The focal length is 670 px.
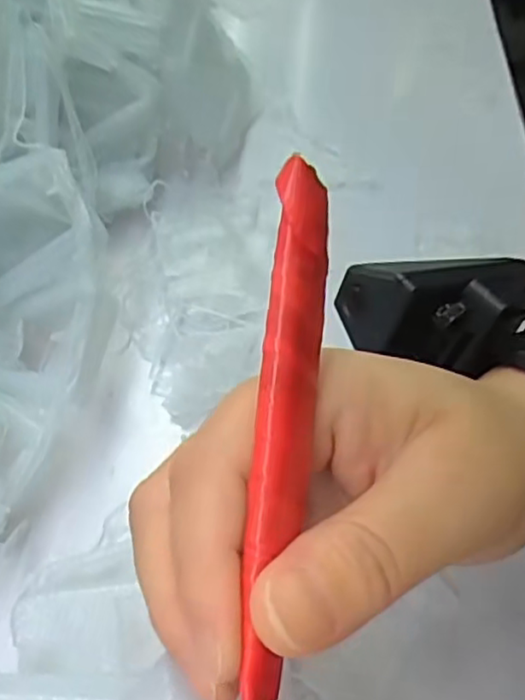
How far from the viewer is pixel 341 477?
0.492 ft

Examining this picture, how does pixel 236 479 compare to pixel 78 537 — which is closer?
pixel 236 479

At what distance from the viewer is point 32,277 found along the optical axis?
317 mm

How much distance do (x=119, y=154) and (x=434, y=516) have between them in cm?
34.0

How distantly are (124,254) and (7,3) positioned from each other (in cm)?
14.2

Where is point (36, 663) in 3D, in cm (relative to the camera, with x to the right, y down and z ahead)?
(-7.7, 10.6, 21.4)

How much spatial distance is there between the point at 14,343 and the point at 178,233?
0.396 feet

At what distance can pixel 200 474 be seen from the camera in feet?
0.422

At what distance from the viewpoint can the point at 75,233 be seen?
30.3 cm

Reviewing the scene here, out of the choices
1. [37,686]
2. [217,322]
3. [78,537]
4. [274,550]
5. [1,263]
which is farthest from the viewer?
[217,322]

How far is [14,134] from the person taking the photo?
1.117 ft

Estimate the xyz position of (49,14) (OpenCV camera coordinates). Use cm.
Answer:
(-11.4, -17.7, 36.9)

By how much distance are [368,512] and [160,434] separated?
20.4cm

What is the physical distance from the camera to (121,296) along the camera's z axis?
0.372 meters

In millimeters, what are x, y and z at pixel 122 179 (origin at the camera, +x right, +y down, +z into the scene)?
(-83, -100, 405)

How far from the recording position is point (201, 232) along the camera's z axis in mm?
397

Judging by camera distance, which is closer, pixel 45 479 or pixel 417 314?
pixel 417 314

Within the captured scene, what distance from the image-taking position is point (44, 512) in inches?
11.04

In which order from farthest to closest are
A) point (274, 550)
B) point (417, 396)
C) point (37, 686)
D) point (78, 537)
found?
point (78, 537) → point (37, 686) → point (417, 396) → point (274, 550)

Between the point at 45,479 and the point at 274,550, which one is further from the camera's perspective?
the point at 45,479

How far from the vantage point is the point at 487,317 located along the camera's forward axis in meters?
0.211

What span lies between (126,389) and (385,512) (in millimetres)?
226

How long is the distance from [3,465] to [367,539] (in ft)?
0.595
